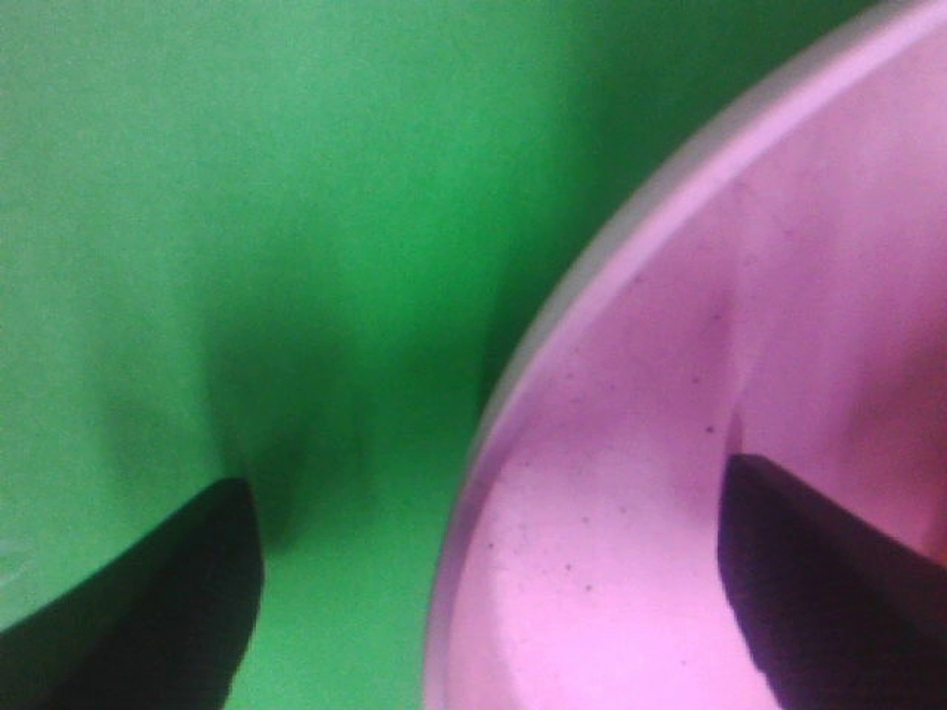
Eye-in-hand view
Relative to the gripper, the round plate seen at (x=712, y=383) is on the right.
Gripper direction (vertical, image) to get closer to the pink plate seen at (x=739, y=340): up.
From the jaws, the pink plate seen at (x=739, y=340) is off to the right as seen in the photo.
